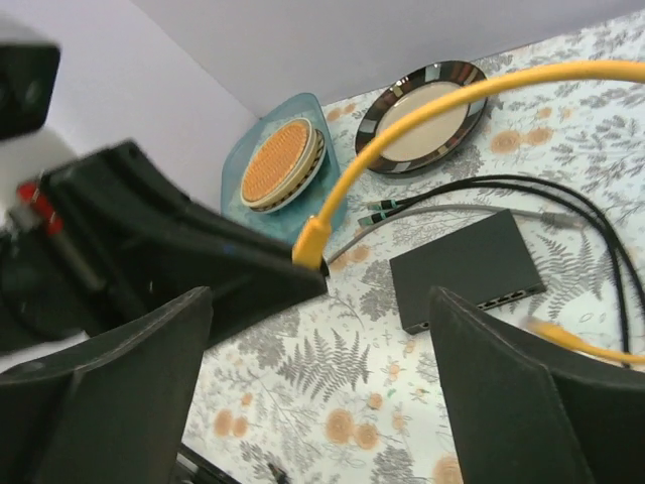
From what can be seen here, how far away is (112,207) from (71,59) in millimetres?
742

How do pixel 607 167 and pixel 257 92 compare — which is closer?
pixel 607 167

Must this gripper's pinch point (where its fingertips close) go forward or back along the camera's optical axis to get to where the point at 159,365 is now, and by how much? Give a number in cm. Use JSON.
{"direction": "back", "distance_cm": 4.6}

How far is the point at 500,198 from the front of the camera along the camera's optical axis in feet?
1.618

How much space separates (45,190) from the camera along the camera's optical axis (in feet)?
0.493

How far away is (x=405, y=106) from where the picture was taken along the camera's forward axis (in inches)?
26.36

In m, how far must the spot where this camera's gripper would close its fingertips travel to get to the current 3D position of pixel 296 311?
0.477

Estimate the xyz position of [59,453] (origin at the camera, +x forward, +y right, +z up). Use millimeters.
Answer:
(67, -45, -35)

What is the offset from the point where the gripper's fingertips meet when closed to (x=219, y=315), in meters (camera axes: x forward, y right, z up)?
(0.041, -0.048, -0.014)

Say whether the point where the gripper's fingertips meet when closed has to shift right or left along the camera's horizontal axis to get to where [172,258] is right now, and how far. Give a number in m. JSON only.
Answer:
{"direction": "left", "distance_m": 0.066}

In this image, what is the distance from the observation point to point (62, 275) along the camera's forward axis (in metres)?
0.160

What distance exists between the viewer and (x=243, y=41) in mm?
796

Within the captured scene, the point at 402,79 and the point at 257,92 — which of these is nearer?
the point at 402,79

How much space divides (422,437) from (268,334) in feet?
0.965

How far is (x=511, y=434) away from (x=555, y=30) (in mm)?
663

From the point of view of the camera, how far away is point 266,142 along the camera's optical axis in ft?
2.719

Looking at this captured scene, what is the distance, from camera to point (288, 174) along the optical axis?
2.270 ft

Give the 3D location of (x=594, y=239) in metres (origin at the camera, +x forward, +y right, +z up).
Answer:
(0.406, 0.281, 0.007)

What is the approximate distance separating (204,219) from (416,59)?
0.634m

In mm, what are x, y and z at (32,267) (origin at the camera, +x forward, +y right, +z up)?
(158, -117, -9)

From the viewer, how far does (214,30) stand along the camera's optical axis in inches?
31.25

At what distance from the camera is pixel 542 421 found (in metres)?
0.072

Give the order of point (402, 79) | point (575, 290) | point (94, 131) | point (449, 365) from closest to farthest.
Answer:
point (449, 365) < point (575, 290) < point (402, 79) < point (94, 131)

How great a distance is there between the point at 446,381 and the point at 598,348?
1.044ft

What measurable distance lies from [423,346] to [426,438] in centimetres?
9.9

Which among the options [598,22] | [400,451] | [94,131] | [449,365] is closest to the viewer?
[449,365]

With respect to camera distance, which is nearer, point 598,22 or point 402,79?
point 598,22
